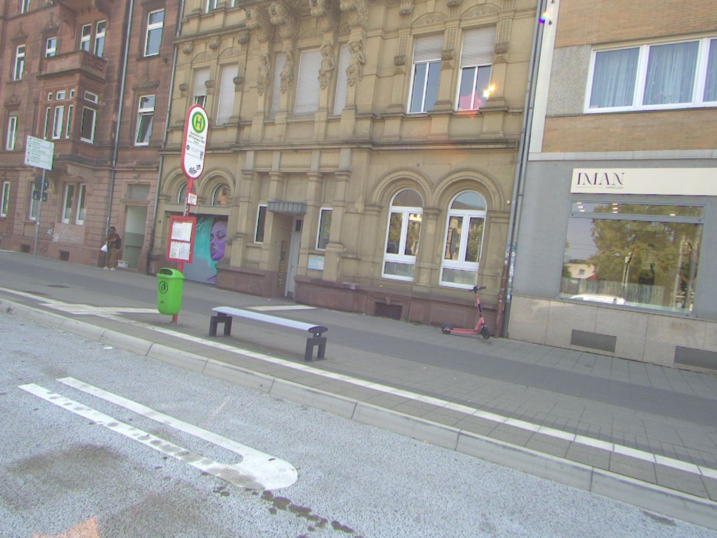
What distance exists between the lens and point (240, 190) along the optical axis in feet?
53.8

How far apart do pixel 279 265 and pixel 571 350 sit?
29.6 feet

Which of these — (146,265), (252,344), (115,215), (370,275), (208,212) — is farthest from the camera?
(115,215)

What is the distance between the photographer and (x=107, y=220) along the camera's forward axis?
65.7 ft

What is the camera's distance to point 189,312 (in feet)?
33.4

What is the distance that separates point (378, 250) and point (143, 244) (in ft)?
39.6

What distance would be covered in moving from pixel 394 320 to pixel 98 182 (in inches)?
583

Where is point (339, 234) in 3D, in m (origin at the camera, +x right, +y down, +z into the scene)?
(-0.59, -0.99, 14.33)

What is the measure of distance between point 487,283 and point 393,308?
284 centimetres

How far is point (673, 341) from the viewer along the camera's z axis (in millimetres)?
10773

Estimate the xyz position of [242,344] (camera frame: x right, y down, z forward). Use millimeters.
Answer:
(-1682, 1060, 6887)

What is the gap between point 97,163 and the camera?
20208mm

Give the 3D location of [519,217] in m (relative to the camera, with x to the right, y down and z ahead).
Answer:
(4.01, -1.22, 12.39)

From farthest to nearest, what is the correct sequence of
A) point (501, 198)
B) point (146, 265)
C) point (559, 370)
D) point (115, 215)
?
point (115, 215) → point (146, 265) → point (501, 198) → point (559, 370)

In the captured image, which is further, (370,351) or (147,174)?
(147,174)

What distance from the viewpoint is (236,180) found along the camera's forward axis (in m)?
16.7

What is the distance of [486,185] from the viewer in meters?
12.9

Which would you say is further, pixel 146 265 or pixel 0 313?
pixel 146 265

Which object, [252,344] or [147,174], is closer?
[252,344]

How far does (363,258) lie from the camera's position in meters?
14.3

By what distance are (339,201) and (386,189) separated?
1417 mm

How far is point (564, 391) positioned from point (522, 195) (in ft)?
21.2

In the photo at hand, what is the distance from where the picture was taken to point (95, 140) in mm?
20320
